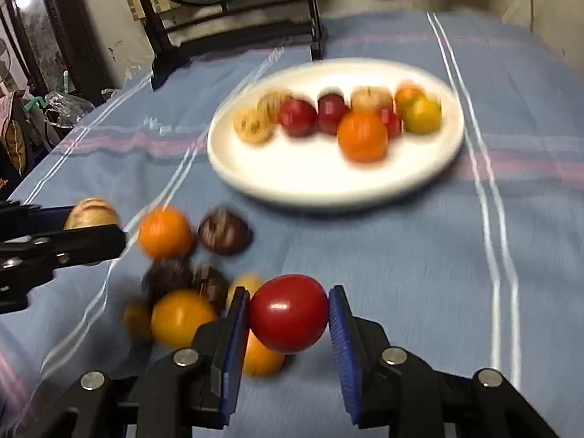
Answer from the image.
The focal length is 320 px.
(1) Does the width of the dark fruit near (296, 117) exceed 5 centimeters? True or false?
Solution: False
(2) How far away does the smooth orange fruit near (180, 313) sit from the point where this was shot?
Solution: About 17.8 centimeters
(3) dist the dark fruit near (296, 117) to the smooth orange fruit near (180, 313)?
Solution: About 21.0 centimeters
